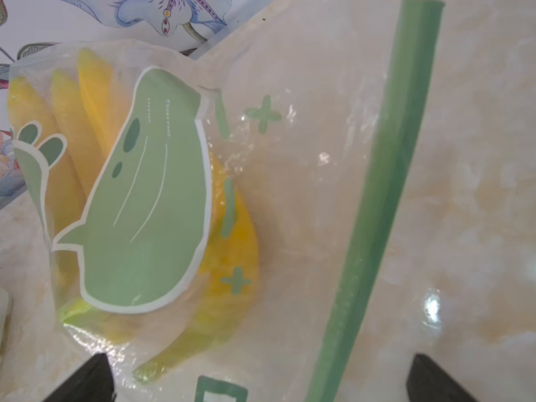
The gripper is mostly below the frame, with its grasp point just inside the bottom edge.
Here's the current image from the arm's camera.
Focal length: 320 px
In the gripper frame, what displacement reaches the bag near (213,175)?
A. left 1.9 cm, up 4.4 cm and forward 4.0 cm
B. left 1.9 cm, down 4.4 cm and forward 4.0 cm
A. left 1.9 cm, up 4.4 cm and forward 4.0 cm
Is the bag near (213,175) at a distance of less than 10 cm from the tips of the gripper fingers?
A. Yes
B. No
A. Yes
